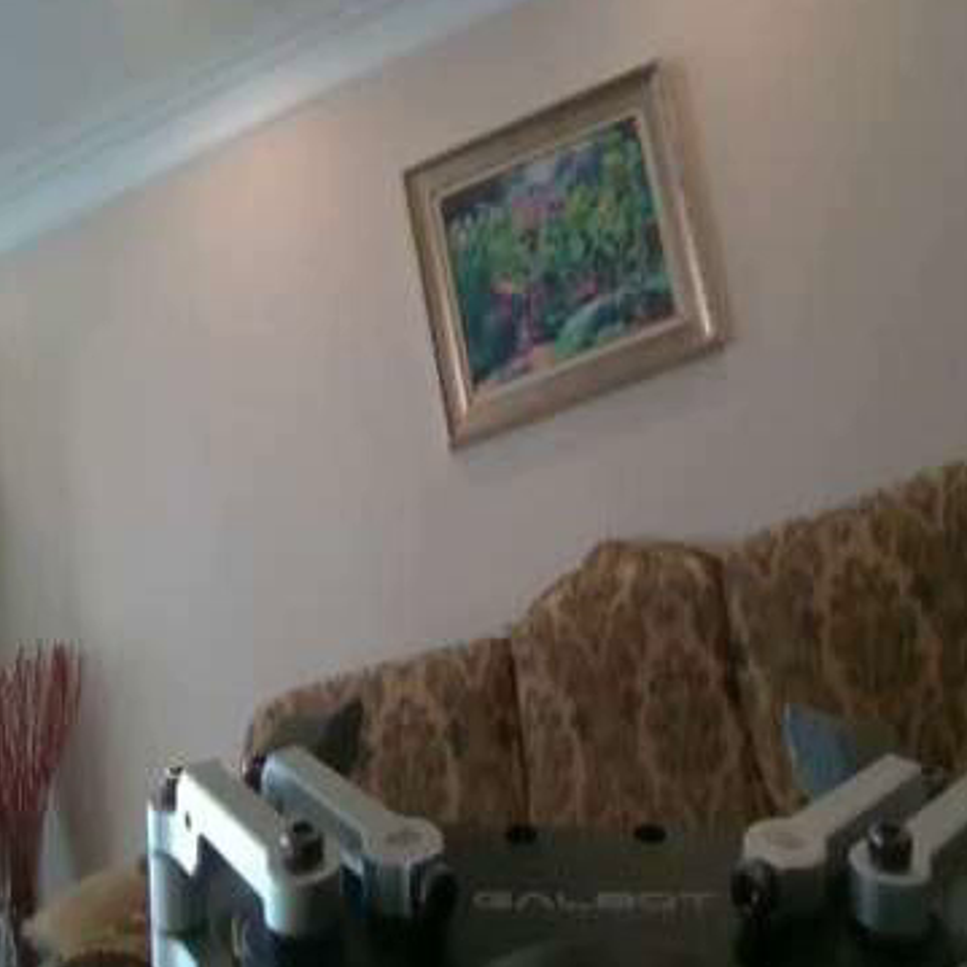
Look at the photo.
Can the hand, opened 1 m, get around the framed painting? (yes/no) yes
